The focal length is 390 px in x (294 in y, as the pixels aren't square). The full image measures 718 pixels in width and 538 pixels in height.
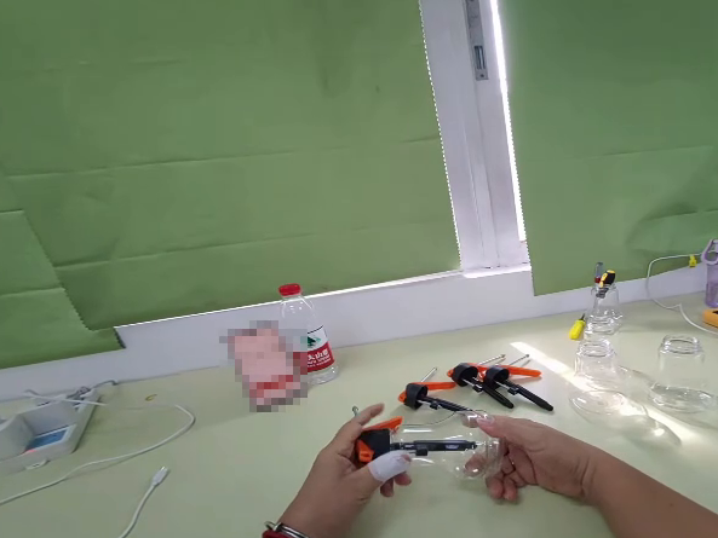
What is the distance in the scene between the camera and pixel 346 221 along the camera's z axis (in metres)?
0.75

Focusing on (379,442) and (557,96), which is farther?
(557,96)

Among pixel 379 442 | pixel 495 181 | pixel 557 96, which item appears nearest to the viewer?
pixel 379 442

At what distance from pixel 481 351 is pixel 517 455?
1.101ft

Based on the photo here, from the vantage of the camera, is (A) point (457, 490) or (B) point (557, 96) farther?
(B) point (557, 96)

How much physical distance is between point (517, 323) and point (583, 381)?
0.30 meters

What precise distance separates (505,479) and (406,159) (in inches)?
25.54

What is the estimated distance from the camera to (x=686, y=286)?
2.460 feet

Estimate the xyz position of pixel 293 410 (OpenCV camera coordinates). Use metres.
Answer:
(-0.093, 0.288, 0.626)

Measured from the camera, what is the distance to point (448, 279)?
800mm

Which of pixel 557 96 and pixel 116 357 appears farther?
pixel 116 357

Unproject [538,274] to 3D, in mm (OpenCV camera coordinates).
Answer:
(378, 16, 759)

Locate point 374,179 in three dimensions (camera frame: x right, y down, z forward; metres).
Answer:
(0.032, -0.216, 0.716)

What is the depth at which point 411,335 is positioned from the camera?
2.685 ft

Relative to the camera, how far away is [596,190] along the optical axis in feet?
2.32

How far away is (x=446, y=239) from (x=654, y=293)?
51.8 centimetres

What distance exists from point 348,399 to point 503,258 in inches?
19.72

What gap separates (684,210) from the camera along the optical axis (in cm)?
75.5

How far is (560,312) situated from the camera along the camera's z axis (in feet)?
2.61

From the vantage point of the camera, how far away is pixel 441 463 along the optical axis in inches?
15.88

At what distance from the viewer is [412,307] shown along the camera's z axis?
80.5cm

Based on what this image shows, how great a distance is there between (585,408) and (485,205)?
553 millimetres

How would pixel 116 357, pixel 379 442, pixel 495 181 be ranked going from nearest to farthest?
pixel 379 442 < pixel 495 181 < pixel 116 357
